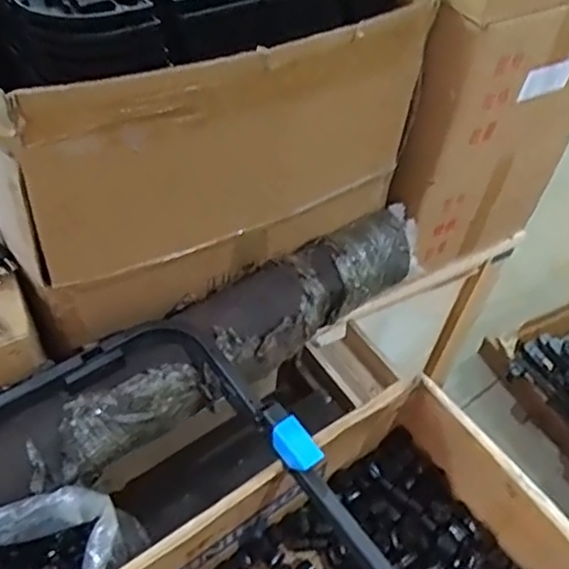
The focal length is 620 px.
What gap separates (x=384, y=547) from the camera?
79.8 centimetres

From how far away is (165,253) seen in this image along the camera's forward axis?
2.469 feet

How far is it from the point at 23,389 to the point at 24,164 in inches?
10.32

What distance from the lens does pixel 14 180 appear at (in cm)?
61.7

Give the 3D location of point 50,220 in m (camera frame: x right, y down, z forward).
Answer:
(-0.252, -0.069, 0.654)

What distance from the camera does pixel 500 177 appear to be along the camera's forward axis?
1.032 m

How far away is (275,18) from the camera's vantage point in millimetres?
636

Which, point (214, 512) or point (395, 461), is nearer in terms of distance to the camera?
point (214, 512)

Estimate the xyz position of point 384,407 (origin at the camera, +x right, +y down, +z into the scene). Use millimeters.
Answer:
(122, 149, 779)

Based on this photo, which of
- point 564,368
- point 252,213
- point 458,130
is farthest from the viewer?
point 564,368

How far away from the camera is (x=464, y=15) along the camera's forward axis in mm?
729

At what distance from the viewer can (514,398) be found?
1.778 metres

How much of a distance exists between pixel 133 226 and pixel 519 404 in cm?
139.5

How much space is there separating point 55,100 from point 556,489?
61.67 inches

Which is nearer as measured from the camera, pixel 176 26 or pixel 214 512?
pixel 176 26

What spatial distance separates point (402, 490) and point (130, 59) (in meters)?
0.624

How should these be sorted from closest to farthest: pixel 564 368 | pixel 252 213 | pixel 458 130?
pixel 252 213 → pixel 458 130 → pixel 564 368

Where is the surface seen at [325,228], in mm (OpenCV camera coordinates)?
(60, -83, 904)

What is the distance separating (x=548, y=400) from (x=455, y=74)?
1.167 meters

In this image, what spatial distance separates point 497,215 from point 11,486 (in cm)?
87.7

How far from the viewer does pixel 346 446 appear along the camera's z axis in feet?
2.625

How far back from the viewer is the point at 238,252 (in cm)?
82.2

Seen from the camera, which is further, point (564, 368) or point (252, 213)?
point (564, 368)
